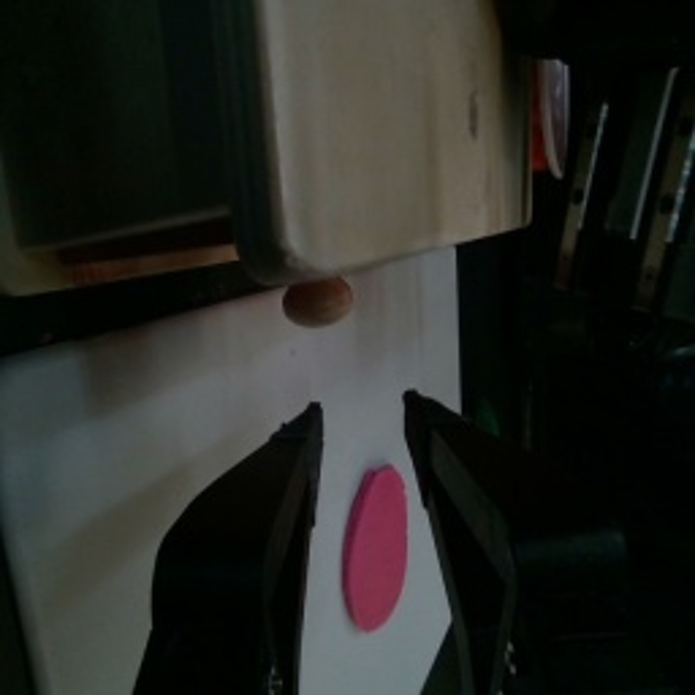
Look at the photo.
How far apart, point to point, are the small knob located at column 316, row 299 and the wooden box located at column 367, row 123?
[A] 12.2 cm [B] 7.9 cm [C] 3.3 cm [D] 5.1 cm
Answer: [B] 7.9 cm
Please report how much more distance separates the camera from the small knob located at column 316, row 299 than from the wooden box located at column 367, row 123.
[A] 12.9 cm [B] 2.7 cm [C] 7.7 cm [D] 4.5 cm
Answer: [C] 7.7 cm
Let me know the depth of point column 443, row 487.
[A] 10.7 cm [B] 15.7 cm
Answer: [A] 10.7 cm
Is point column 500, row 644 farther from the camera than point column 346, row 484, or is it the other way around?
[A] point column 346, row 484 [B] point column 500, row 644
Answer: [A] point column 346, row 484
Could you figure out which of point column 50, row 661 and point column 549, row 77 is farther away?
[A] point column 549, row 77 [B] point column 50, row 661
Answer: [A] point column 549, row 77
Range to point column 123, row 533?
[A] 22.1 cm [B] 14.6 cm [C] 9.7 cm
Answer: [B] 14.6 cm
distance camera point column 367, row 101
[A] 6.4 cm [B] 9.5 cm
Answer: [A] 6.4 cm
